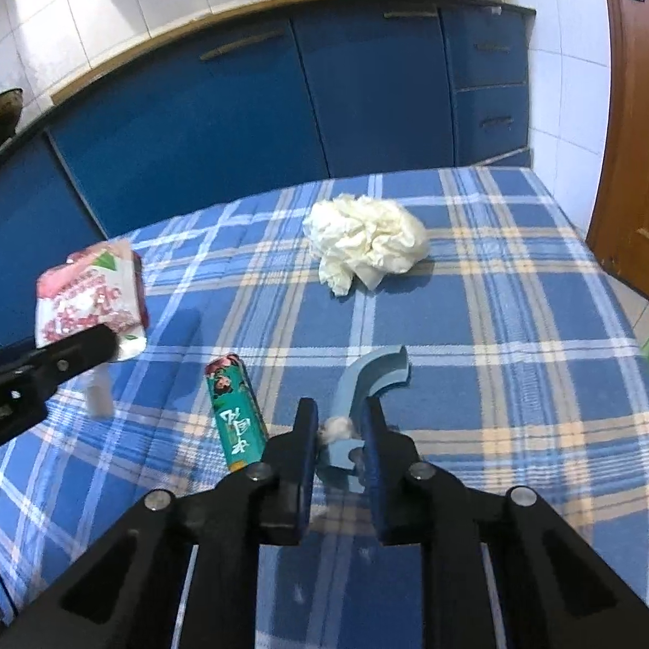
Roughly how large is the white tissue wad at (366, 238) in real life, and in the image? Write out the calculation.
Actual span ≈ 6.6 cm
Endpoints: (314, 255), (419, 221)
Apparent span = sqrt((419 - 314)^2 + (255 - 221)^2) = 110 px
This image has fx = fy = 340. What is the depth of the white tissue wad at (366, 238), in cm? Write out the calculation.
Distance = focal length * actual span / apparent span = 340 * 6.6 / 110 = 20.4 cm
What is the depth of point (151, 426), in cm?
17.4
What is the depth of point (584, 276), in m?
0.174
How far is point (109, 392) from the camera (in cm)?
13.4
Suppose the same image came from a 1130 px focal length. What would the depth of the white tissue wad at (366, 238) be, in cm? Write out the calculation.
Distance = focal length * actual span / apparent span = 1130 * 6.6 / 110 = 67.8 cm
